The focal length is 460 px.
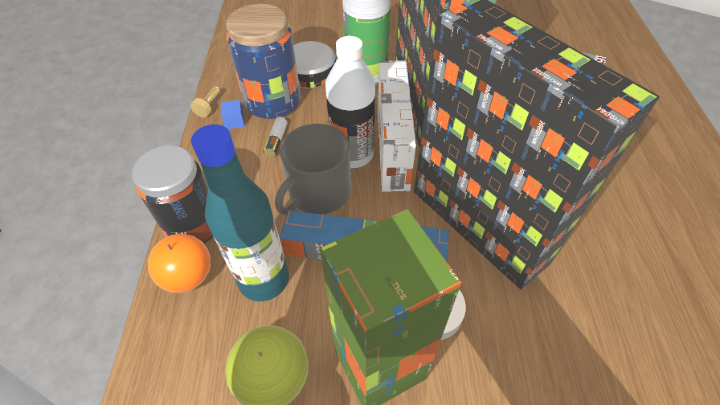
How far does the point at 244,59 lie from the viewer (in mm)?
616

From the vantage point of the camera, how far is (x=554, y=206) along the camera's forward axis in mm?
417

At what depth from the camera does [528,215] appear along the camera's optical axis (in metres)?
0.45

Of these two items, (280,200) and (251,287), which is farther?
(280,200)

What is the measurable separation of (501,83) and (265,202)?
0.766 ft

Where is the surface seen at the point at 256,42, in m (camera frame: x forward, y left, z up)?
(0.596, 0.133, 0.206)

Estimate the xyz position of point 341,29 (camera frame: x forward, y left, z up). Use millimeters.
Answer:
(845, 33, 316)

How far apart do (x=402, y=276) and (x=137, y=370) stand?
1.111ft

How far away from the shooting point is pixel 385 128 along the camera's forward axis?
560mm

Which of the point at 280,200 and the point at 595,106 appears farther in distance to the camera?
the point at 280,200

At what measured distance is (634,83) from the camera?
0.35 meters

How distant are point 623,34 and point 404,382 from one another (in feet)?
2.45

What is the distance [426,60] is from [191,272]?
0.37 meters

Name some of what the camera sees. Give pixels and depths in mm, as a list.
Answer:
- bottle (352, 100): 546 mm
- bolt (204, 104): 688 mm
- block (232, 114): 672 mm
- mug (315, 157): 628 mm

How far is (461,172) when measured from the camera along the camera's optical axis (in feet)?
1.66

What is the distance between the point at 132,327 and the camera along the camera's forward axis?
508mm

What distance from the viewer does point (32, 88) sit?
6.873 feet

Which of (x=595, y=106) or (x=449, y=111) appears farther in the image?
(x=449, y=111)
